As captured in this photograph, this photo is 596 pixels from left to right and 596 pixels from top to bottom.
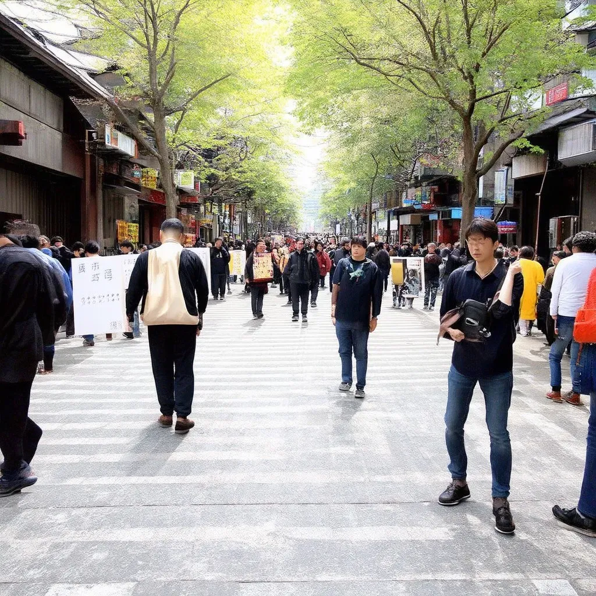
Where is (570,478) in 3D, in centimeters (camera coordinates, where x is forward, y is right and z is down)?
(482, 208, 137)

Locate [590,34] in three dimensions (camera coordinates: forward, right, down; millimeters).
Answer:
(17969, 8311, -7484)

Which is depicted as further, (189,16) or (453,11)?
(189,16)

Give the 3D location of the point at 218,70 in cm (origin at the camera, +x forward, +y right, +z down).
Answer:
(1855, -233, -667)

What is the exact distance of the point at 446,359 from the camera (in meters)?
9.94

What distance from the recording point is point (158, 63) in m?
18.2

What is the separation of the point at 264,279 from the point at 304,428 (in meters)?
9.03

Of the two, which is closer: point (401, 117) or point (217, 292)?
point (217, 292)

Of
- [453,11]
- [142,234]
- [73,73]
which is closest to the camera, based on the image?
[453,11]

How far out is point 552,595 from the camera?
10.3 feet

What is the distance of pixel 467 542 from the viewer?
3713mm

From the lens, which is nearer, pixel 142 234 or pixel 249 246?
pixel 249 246

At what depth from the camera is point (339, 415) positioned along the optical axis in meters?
6.57

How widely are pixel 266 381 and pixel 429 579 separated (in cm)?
508

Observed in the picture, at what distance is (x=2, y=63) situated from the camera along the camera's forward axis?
1477 cm

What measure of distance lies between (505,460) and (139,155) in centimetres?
2476

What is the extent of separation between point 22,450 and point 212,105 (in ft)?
59.6

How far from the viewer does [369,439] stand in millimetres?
5734

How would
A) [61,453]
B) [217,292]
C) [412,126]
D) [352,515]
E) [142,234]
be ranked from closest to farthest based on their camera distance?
[352,515] < [61,453] < [217,292] < [412,126] < [142,234]

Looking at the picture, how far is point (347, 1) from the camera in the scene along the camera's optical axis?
529 inches

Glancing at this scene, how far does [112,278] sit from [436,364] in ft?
18.3

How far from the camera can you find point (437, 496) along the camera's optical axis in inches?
173

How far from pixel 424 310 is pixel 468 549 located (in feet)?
47.8
